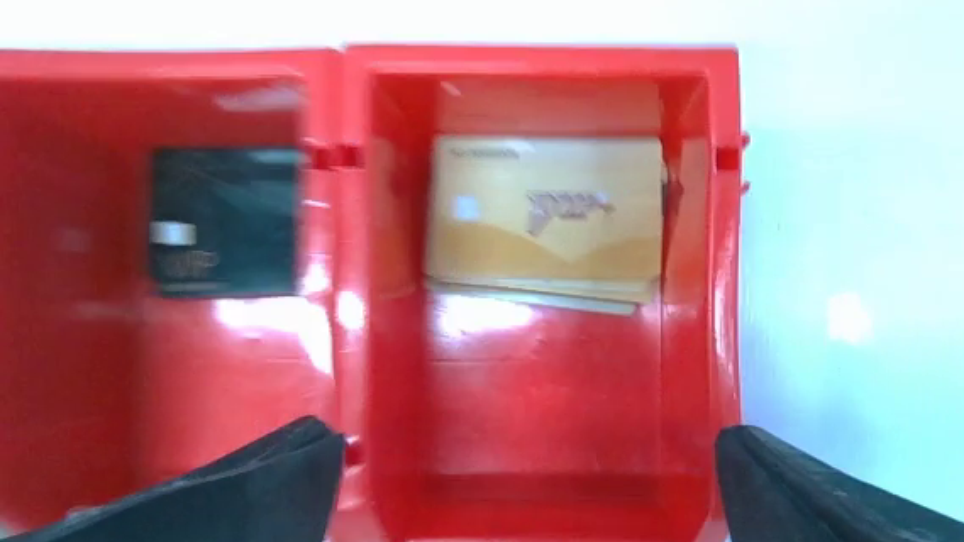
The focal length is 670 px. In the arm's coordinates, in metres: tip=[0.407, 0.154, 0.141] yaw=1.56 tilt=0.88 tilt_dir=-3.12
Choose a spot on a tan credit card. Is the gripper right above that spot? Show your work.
Tan credit card: at (520, 207)
Spot straight below the gripper: (543, 401)
Offset right in the image ~ -0.009 m
Offset up in the image ~ 0.076 m
Image right, in the arm's axes = (cos(yaw), sin(yaw)) = (cos(1.56), sin(1.56)) = (0.011, 1.000)
Image up, in the arm's axes = (-sin(yaw), cos(yaw)) = (-1.000, 0.011)
Move = offset right * image right + offset up * image up = -0.009 * (0.011, 1.000) + 0.076 * (-1.000, 0.011) = (-0.076, -0.008) m
Goal = tip + move = (0.407, 0.154) + (-0.076, -0.008) = (0.331, 0.146) m
Distance to move = sqrt((-0.076)**2 + (-0.008)**2) = 0.076 m
Lined up (within 0.02 m)? 0.076 >= 0.02, so no
